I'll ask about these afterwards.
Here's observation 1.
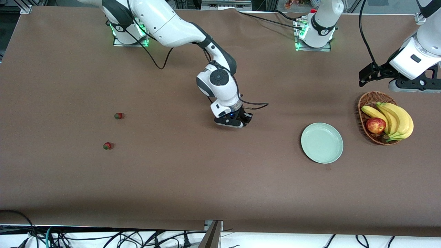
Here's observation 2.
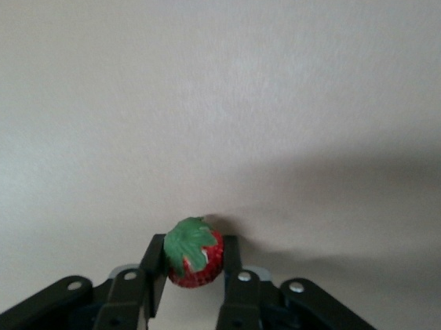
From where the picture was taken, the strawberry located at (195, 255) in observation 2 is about 13 centimetres away.
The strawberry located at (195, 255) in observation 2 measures 3 centimetres across.
